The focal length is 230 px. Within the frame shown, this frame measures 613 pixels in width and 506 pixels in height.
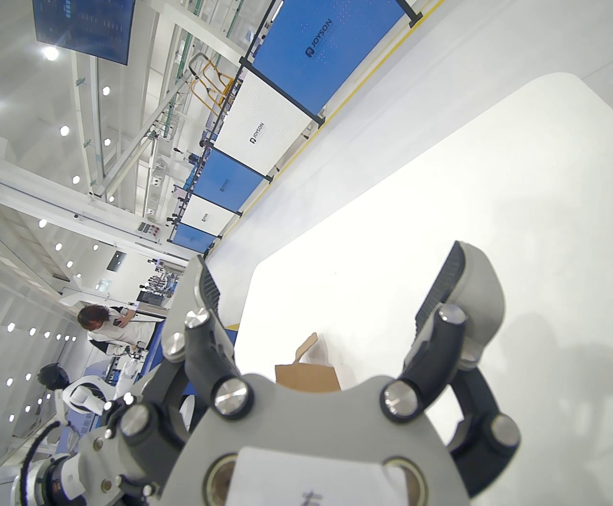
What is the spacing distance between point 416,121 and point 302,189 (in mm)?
1531

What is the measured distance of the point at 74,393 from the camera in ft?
5.032

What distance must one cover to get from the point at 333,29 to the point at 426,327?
331.0cm

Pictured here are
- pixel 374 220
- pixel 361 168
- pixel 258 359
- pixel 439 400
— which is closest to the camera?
pixel 439 400

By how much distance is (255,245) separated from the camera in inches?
136.18

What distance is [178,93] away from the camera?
4.285 metres

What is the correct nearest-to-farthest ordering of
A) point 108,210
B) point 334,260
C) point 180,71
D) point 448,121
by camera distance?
point 334,260 < point 448,121 < point 180,71 < point 108,210

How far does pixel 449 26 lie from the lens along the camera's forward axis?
1.796 m

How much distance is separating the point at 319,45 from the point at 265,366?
10.574 feet

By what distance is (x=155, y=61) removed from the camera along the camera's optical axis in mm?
3776

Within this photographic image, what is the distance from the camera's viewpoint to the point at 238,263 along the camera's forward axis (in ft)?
12.489

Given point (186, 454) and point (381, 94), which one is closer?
point (186, 454)

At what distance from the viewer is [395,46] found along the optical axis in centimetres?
242.9

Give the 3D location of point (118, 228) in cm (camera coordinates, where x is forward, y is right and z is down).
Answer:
(494.0, -443.6, -36.0)

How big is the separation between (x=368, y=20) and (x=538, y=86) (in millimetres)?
2915

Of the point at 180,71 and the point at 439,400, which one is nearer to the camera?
the point at 439,400

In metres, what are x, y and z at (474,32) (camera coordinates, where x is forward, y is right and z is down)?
(1.534, 1.134, -1.516)

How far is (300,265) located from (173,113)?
18.269 feet

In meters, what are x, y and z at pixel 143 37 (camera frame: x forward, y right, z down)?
(3.331, -2.766, -3.324)

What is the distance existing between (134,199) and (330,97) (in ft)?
18.619

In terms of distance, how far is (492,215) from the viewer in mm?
310

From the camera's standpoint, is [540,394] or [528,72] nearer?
[540,394]

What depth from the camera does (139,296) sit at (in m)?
5.607
